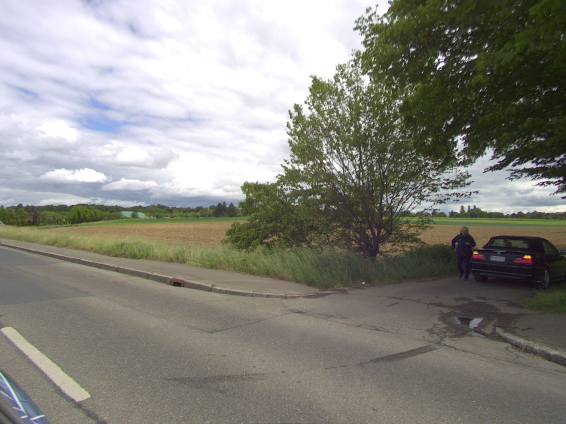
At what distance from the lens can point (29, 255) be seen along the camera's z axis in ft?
54.5

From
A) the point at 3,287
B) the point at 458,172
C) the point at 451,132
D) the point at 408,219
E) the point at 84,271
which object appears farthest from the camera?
the point at 408,219

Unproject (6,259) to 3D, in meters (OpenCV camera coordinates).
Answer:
(-11.35, 1.91, 14.72)

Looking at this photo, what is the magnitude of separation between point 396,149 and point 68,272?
11648 millimetres

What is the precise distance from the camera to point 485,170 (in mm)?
9815

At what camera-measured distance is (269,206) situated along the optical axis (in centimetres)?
1443

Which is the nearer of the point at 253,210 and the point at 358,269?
the point at 358,269

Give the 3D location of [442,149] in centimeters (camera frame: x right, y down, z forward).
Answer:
(498, -190, 1091)

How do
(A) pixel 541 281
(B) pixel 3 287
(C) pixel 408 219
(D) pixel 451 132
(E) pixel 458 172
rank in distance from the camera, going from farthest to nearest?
(C) pixel 408 219
(E) pixel 458 172
(D) pixel 451 132
(A) pixel 541 281
(B) pixel 3 287

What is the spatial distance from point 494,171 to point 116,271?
11.7 metres

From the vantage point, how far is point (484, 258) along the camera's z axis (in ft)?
30.3

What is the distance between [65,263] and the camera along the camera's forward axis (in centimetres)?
1371

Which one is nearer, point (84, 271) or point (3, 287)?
point (3, 287)

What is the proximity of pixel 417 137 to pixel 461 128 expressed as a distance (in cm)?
268

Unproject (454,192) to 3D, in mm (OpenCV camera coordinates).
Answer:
(6797, -759, 13880)

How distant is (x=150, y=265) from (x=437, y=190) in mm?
12865

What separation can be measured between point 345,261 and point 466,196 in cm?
745

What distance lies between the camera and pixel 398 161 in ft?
43.4

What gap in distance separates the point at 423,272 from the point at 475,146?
4.43 metres

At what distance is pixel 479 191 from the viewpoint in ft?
44.8

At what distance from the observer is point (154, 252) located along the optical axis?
44.8ft

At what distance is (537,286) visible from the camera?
8.92 meters

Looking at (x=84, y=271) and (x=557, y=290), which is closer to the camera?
(x=557, y=290)
